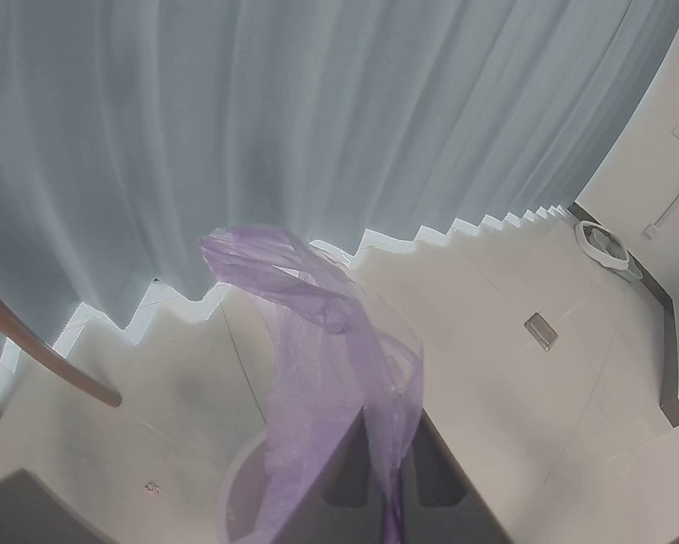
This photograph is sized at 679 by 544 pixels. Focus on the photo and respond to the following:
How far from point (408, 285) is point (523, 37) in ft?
2.400

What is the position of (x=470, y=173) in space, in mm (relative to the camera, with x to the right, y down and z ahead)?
(401, -310, 734)

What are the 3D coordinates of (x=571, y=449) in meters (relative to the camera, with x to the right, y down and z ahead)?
(0.574, 0.477, 0.448)

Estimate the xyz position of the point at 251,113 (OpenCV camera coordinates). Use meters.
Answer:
(-0.155, -0.260, 0.401)

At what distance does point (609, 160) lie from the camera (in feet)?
3.851

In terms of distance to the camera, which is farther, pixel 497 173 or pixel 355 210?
pixel 497 173

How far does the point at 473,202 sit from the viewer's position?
0.909m

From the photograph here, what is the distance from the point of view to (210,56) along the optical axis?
29.3cm

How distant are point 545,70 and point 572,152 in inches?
26.50

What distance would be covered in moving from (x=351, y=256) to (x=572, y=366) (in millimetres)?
805

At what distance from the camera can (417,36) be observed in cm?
34.6

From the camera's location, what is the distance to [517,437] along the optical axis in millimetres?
476

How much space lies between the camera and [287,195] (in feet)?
1.539

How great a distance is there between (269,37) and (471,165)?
65.2 centimetres

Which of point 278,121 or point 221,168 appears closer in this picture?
point 278,121

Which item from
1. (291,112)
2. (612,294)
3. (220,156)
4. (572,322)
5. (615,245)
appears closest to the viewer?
(291,112)

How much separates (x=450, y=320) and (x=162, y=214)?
0.697 m

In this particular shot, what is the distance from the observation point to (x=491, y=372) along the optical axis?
1.933 feet

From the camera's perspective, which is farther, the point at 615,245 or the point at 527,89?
the point at 615,245

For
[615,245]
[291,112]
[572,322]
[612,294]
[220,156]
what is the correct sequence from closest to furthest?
[291,112]
[220,156]
[572,322]
[612,294]
[615,245]

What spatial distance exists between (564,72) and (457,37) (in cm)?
50.0

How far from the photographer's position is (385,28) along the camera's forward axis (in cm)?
35.8

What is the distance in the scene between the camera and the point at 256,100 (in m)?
0.385
